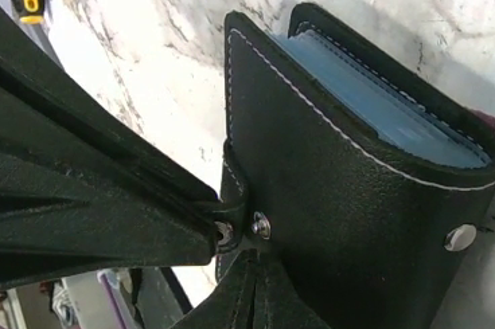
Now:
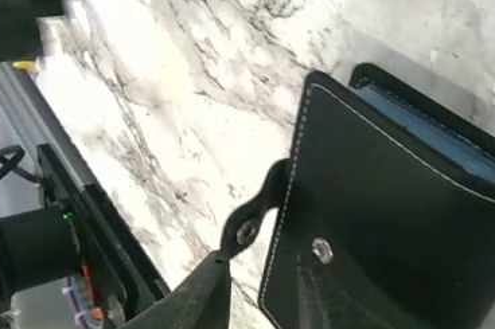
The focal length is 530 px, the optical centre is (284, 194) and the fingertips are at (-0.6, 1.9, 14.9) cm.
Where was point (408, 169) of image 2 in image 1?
[320, 135]
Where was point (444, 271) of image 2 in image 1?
[372, 264]
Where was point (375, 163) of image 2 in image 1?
[293, 126]
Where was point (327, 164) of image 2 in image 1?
[253, 126]
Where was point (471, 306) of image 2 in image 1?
[407, 308]
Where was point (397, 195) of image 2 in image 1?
[315, 166]
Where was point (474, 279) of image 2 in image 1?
[405, 275]
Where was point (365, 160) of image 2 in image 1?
[283, 122]
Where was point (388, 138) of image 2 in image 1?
[299, 96]
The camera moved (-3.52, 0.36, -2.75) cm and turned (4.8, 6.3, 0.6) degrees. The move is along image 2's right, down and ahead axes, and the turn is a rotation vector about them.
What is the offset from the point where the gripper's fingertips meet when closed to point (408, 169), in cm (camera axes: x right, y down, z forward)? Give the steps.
In image 1: (320, 135)
Lens distortion: small
With the camera's turn undone = (320, 135) rotated by (-4.8, -6.3, -0.6) degrees = (261, 180)
Shift in x = 261 - 408 = -147 px
Pixels from centre = 261 - 284 = -23 px
Depth = (focal length · move right - pixels from centre · move ahead) / shift = (530 · (-3.52) - (-23) · (-2.75)) / (-147) = (-1865.6 - 63.25) / (-147) = -1928.85 / (-147) = 13.1 cm
Right of the camera = (x - centre x) · depth / focal length = (408 - 284) · 13.1 / 530 = 3.1 cm
Down from the camera = (y - centre y) · depth / focal length = (169 - 194) · 13.1 / 530 = -0.6 cm
Offset = (right, down, depth) - fingertips = (3.1, -0.6, 13.1) - (-0.6, 1.9, 14.9) = (3.7, -2.5, -1.8) cm
Would closing now pinch that exact spot? no
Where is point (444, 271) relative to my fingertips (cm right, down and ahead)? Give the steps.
In image 1: (372, 264)
Lens distortion: small
With the camera's turn undone = (372, 264) rotated by (-4.8, -6.3, -0.6) degrees = (315, 308)
Shift in x = 315 - 444 = -129 px
Pixels from centre = 315 - 284 = 31 px
Depth = (focal length · move right - pixels from centre · move ahead) / shift = (530 · (-3.52) - 31 · (-2.75)) / (-129) = (-1865.6 - (-85.25)) / (-129) = -1780.35 / (-129) = 13.8 cm
Right of the camera = (x - centre x) · depth / focal length = (444 - 284) · 13.8 / 530 = 4.2 cm
Down from the camera = (y - centre y) · depth / focal length = (271 - 194) · 13.8 / 530 = 2.0 cm
Offset = (right, down, depth) - fingertips = (4.2, 2.0, 13.8) - (-0.6, 1.9, 14.9) = (4.8, 0.1, -1.1) cm
Would closing now pinch that exact spot? maybe
